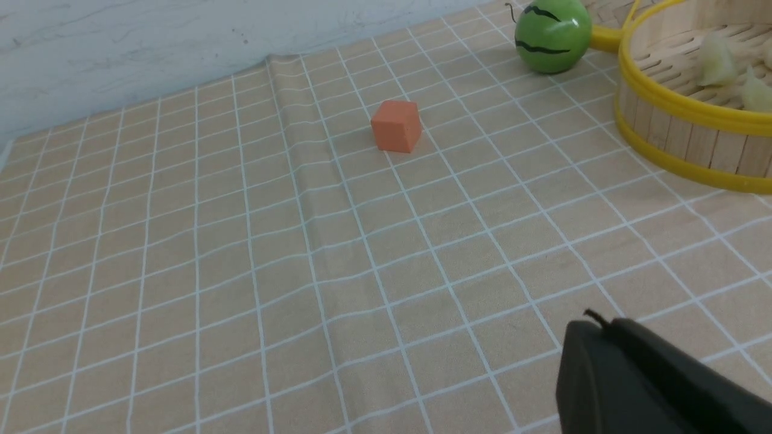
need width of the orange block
It's about 5.0 centimetres across.
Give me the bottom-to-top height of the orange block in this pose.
I'd say 3.4 centimetres.
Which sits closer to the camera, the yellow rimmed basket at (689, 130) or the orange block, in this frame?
The yellow rimmed basket, I think.
